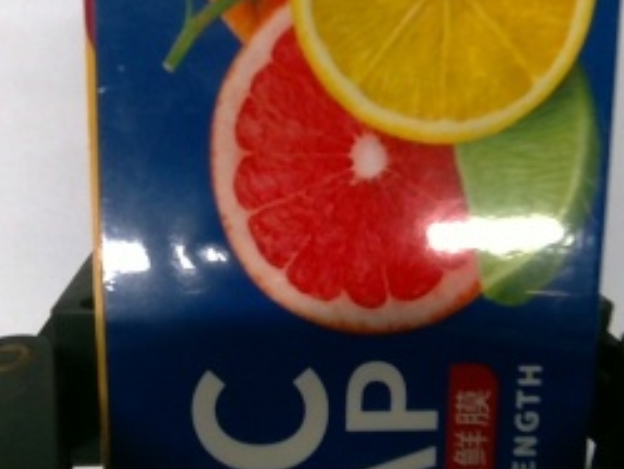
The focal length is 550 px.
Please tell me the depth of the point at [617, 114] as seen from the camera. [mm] About 209 mm
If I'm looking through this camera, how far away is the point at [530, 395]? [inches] About 2.8 in
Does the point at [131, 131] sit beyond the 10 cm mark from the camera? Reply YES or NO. NO
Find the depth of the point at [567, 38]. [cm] About 6.6 cm
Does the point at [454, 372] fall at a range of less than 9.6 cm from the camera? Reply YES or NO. YES
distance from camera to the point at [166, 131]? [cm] About 6.4 cm
